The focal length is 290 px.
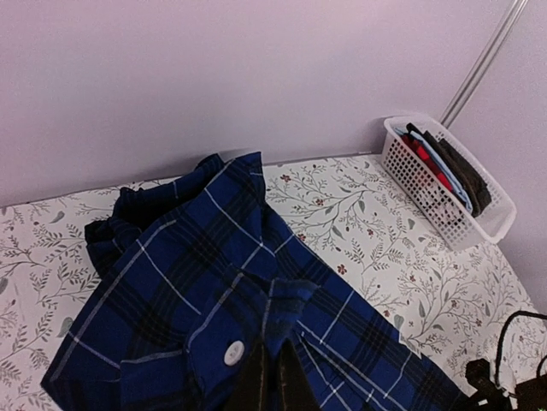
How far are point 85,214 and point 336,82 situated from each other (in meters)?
0.457

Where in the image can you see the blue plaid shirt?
[214, 291]

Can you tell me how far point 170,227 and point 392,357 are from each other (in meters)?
0.337

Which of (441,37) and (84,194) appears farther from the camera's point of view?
(441,37)

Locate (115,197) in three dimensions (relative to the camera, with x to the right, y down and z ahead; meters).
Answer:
(-0.237, -0.006, 0.404)

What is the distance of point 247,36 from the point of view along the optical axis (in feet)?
1.109

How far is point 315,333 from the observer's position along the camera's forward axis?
33.5 centimetres

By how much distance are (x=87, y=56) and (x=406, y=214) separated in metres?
0.606

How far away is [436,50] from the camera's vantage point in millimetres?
493

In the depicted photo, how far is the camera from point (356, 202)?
54.0cm

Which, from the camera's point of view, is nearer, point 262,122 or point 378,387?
point 378,387

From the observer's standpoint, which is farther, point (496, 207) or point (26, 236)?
point (496, 207)

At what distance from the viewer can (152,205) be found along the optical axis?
13.90 inches

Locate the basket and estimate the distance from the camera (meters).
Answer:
[427,193], 0.531 meters

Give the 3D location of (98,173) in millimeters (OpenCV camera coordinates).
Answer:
(-268, -44, 399)

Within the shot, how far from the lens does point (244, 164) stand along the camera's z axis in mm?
414

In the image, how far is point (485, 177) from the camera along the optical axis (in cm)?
59.9

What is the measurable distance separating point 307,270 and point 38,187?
434 mm

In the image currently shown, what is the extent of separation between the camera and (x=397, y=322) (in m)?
0.394
